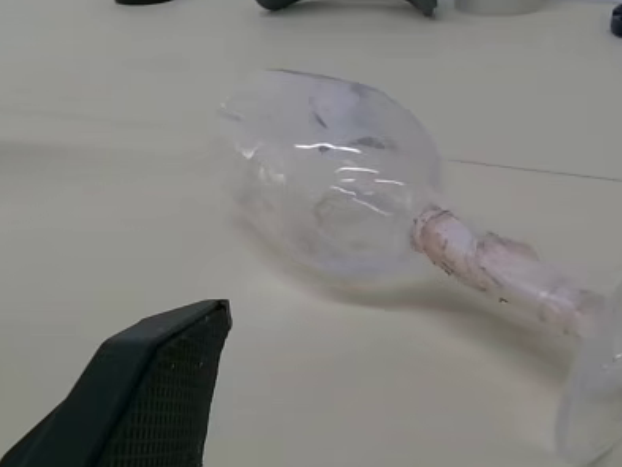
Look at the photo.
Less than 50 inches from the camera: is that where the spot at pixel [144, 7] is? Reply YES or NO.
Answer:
YES
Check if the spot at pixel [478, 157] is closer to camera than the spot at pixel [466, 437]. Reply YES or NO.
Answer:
NO
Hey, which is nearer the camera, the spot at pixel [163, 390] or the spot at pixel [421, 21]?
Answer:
spot at pixel [163, 390]
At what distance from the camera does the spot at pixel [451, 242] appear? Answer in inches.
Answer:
7.8
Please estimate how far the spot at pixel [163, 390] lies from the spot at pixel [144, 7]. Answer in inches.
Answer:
24.4
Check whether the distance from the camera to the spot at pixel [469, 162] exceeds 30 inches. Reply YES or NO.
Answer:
NO
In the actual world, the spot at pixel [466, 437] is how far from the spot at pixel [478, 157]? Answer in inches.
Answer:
6.9
